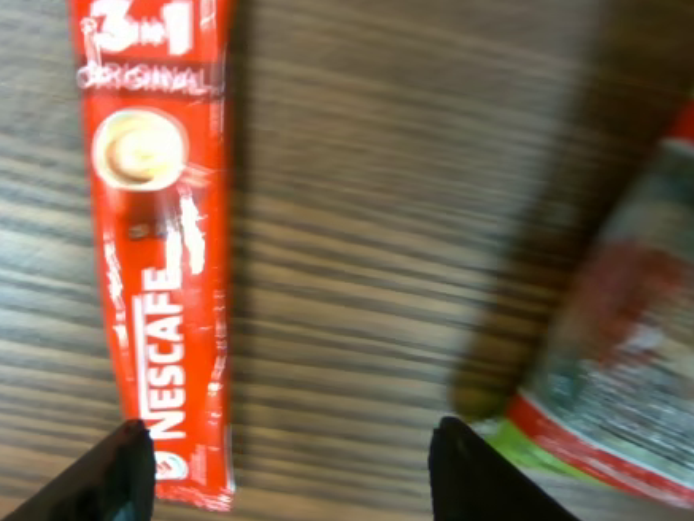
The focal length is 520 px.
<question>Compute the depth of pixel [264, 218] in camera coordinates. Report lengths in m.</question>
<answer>0.120 metres</answer>
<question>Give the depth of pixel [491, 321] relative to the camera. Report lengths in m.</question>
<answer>0.141 metres</answer>
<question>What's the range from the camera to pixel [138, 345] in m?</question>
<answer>0.117 metres</answer>
